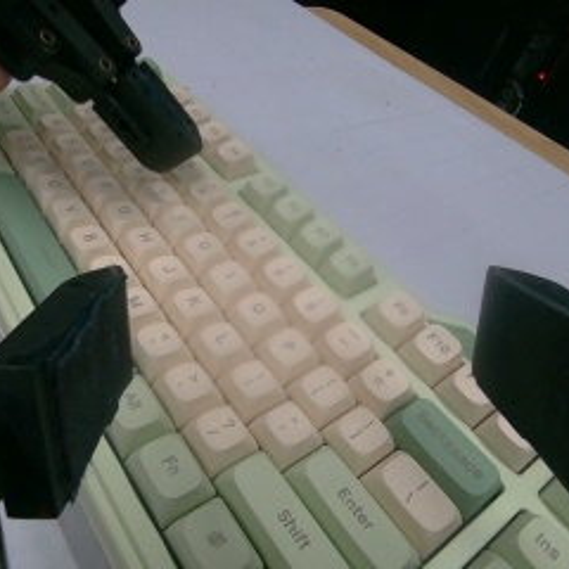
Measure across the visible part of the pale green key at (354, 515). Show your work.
True size ≈ 1.6 cm
Edge pixels: (330, 535), (373, 501)
Apparent size = √((373 - 330)² + (535 - 501)²) = 55 px
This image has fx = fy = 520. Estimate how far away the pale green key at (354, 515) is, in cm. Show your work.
Distance from the camera = focal length · true size / apparent size = 520 · 1.6 / 55 = 15.1 cm
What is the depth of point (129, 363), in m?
0.099
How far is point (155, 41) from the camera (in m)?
0.421
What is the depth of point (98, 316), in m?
0.082
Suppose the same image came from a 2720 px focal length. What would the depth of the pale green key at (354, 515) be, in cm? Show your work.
Distance from the camera = focal length · true size / apparent size = 2720 · 1.6 / 55 = 79.1 cm
